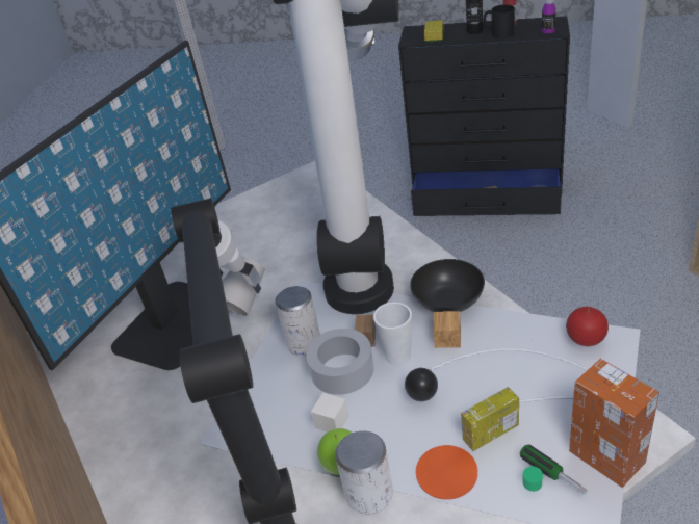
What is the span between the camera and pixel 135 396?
4.451ft

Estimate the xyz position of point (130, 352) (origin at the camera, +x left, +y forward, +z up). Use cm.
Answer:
(42.3, 143.4, -17.6)

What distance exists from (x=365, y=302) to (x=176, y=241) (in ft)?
1.27

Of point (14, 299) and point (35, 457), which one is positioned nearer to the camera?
point (35, 457)

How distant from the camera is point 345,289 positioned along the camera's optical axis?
4.738 ft

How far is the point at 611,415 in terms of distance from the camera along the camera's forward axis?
1.01m

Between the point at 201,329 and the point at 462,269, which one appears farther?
the point at 462,269

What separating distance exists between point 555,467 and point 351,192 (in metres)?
0.57

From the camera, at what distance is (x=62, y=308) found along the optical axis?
1216mm

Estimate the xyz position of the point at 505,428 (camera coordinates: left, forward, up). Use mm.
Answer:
(-247, 1171, -265)

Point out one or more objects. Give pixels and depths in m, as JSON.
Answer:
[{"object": "cylinder", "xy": [533, 478], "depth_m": 1.084}, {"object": "coaster", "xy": [446, 472], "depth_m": 1.134}, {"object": "bowl", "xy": [447, 285], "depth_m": 1.463}, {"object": "can", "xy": [298, 318], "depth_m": 1.311}]

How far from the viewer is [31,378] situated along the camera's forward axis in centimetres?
113.7

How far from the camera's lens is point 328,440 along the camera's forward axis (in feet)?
3.74

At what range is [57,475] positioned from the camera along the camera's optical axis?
86.1cm

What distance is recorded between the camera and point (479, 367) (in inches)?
50.93

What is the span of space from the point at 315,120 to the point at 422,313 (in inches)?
16.88

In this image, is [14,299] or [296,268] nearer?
[14,299]

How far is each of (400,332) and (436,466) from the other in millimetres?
234
